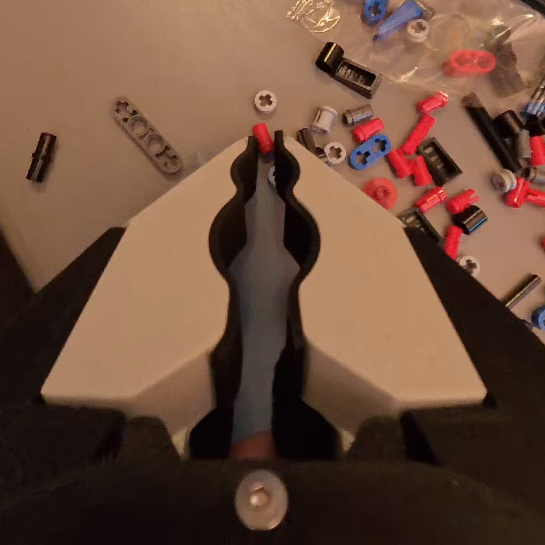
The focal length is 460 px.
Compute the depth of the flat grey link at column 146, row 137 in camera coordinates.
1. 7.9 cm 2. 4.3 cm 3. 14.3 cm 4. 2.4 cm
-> 3. 14.3 cm
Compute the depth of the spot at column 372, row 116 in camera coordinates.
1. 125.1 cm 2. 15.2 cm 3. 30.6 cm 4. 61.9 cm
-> 2. 15.2 cm
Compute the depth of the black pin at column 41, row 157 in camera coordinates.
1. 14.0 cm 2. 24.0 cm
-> 1. 14.0 cm
